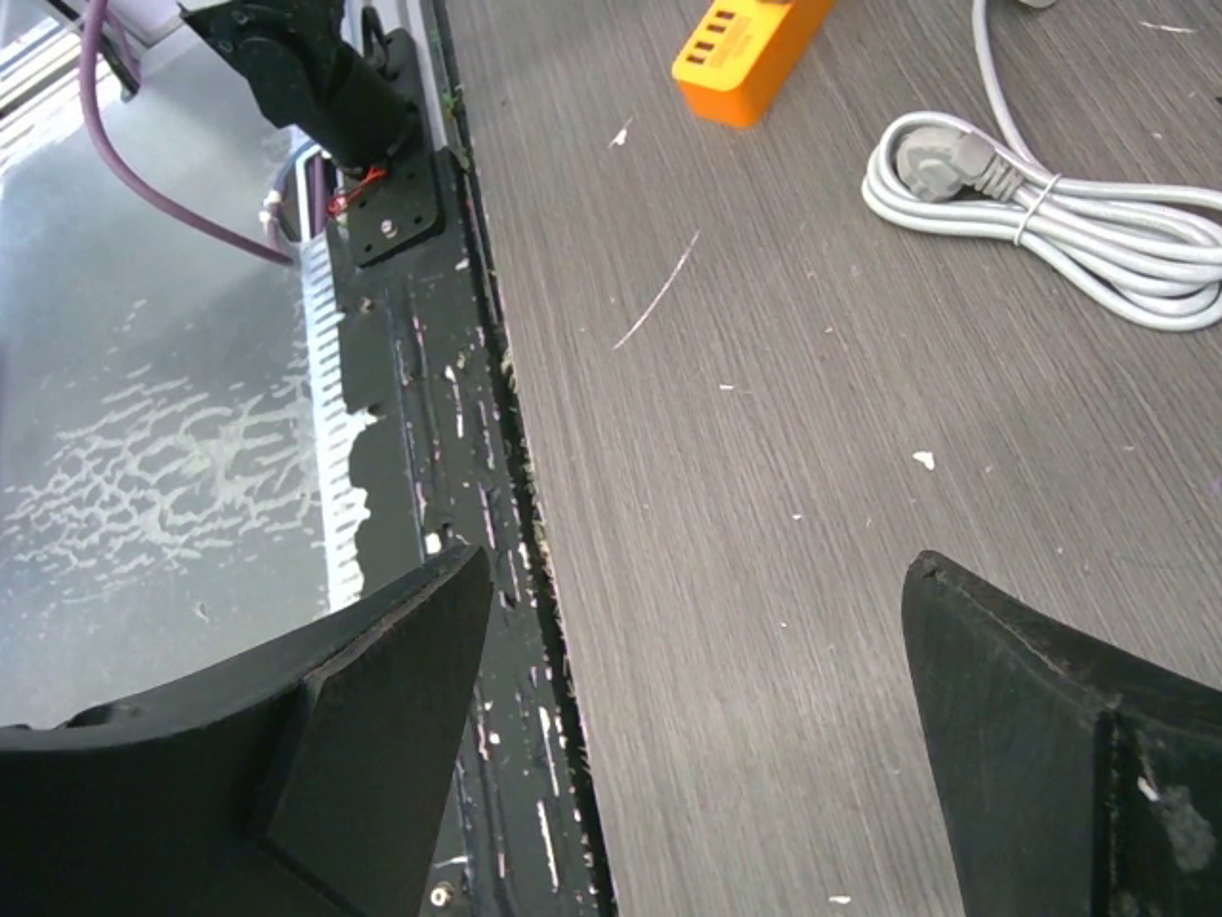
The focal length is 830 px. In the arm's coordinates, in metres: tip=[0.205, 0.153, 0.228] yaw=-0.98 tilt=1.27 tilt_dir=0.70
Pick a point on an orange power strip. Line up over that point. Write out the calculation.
Orange power strip: at (747, 46)
Where the gripper would land: (870, 695)
Gap right in the picture ≈ -0.034 m
Gap up in the picture ≈ 0.336 m
Picture right, in the arm's axes = (cos(yaw), sin(yaw)) = (cos(-0.98), sin(-0.98)) = (0.557, -0.830)
Picture up, in the arm's axes = (-sin(yaw), cos(yaw)) = (0.830, 0.557)
Move = gap right × picture right + gap up × picture up = -0.034 × (0.557, -0.830) + 0.336 × (0.830, 0.557) = (0.260, 0.215) m
Target = tip + move = (0.205, 0.153) + (0.260, 0.215) = (0.465, 0.368) m
Length of the move = √(0.260² + 0.215²) = 0.337 m
Lined up before the move (within 0.02 m)? 0.337 ≥ 0.02, so no
